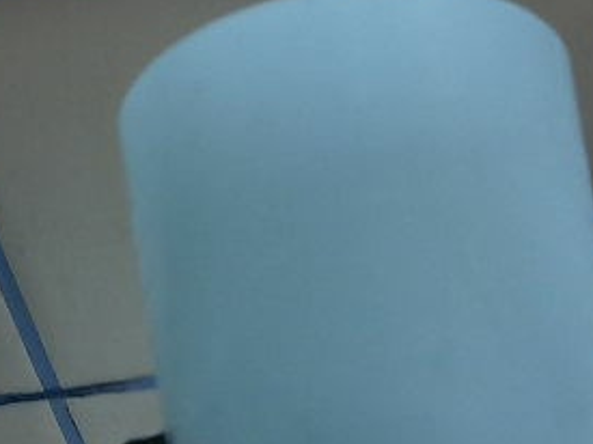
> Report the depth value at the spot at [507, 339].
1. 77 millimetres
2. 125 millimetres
2.
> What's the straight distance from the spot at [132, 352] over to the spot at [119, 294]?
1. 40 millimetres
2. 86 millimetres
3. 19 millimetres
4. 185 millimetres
1.
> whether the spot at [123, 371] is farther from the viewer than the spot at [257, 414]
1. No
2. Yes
2.
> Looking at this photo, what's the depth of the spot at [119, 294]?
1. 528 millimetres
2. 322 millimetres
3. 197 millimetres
1.
